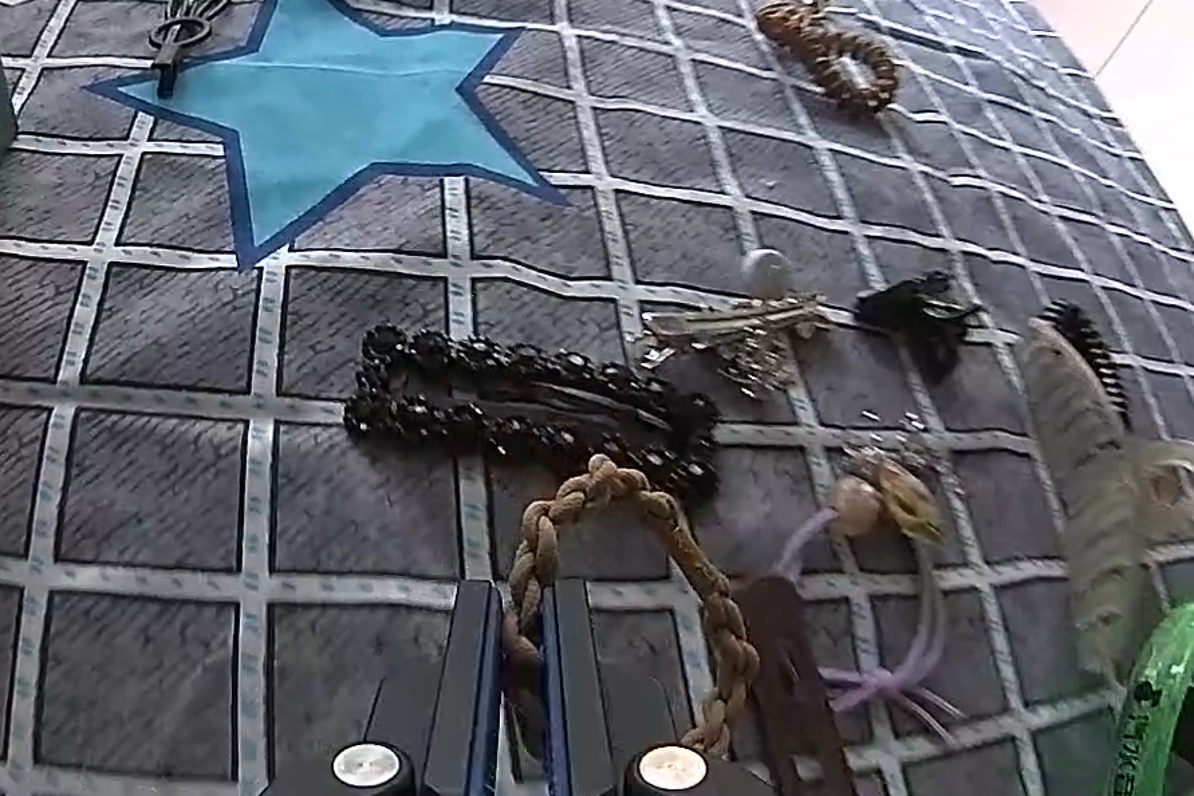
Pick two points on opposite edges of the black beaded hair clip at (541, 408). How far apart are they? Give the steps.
True span ≈ 8.0 cm
Edge pixels: (357, 372), (714, 443)
Apparent span = √((714 - 357)² + (443 - 372)²) = 364 px
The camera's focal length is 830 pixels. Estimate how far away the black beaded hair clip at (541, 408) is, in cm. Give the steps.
Distance from the camera = focal length × true span / apparent span = 830 × 8.0 / 364 = 18.2 cm
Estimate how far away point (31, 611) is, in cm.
13.2
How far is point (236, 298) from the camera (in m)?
0.179
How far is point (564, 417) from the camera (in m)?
0.176
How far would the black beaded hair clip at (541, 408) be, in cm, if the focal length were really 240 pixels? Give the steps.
Distance from the camera = focal length × true span / apparent span = 240 × 8.0 / 364 = 5.3 cm
